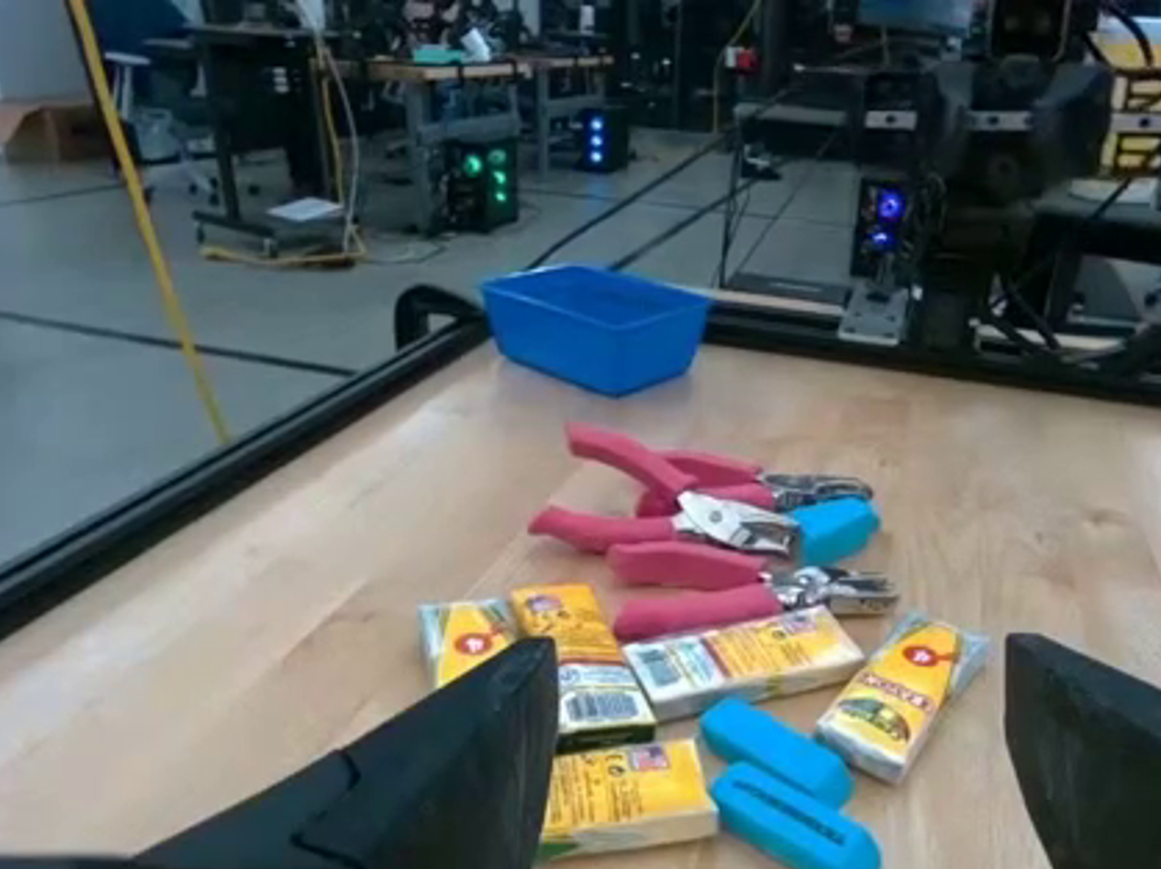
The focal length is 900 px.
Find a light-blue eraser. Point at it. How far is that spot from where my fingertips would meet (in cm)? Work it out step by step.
Where the fingertips would meet: pixel (773, 666), depth ≈ 11.0 cm
Light-blue eraser: pixel (773, 814), depth ≈ 28.7 cm
Forward = object depth - fingertip depth = 28.7 - 11.0 = 17.7 cm
Right of the fingertips ≈ 1.6 cm
Down from the fingertips ≈ 7.9 cm
Total distance = √(forward² + right² + down²) = √(17.7² + 1.6² + 7.9²) = 19.4 cm
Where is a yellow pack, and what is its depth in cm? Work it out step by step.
Pixel: (926, 662)
Opposite edges: (866, 664), (936, 714)
Span in pixels = √((936 - 866)² + (714 - 664)²) = 86 px
True span ≈ 3.3 cm
Distance from the camera = focal length · true span / span in pixels = 900 · 3.3 / 86 = 34.5 cm
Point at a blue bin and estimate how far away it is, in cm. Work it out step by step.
Pixel: (601, 328)
Opposite edges: (488, 302), (696, 354)
Span in pixels = √((696 - 488)² + (354 - 302)²) = 214 px
True span ≈ 15.8 cm
Distance from the camera = focal length · true span / span in pixels = 900 · 15.8 / 214 = 66.4 cm
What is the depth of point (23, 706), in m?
0.324
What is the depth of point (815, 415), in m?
0.624
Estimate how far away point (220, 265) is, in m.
3.963
